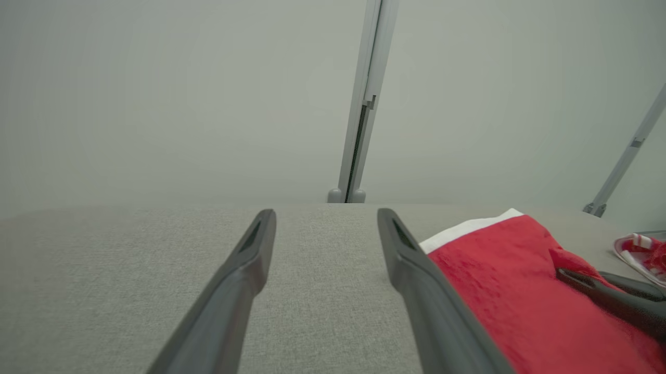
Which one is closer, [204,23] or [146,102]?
[204,23]

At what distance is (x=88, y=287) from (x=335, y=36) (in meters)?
0.594

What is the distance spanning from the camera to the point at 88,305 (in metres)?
0.194

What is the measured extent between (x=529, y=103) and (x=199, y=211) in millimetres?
889

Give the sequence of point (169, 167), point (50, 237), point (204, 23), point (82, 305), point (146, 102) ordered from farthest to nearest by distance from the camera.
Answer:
point (169, 167), point (146, 102), point (204, 23), point (50, 237), point (82, 305)

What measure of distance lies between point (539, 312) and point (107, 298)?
34.7 cm

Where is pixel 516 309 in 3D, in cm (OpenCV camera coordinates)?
(14.5, 8.8, 19.6)

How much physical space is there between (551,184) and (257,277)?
1.149 metres

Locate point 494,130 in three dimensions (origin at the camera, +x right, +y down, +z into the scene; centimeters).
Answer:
(47.6, -20.2, 74.5)

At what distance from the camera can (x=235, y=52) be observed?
0.532 meters

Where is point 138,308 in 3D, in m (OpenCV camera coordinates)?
(-0.153, 0.087, 0.197)

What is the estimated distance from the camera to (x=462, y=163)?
78.4 cm

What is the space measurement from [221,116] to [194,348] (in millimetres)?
626

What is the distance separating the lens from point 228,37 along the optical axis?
0.517 meters

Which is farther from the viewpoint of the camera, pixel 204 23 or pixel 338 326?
pixel 204 23

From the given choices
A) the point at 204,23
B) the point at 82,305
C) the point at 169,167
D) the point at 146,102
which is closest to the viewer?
the point at 82,305

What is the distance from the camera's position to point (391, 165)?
0.745m

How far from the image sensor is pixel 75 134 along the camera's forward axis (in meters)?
0.546

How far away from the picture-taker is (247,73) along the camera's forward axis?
557 mm

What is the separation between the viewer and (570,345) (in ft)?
0.585

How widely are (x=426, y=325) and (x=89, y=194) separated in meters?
0.843

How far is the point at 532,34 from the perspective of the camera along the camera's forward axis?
0.624 m

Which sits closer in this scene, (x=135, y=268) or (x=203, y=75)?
(x=135, y=268)
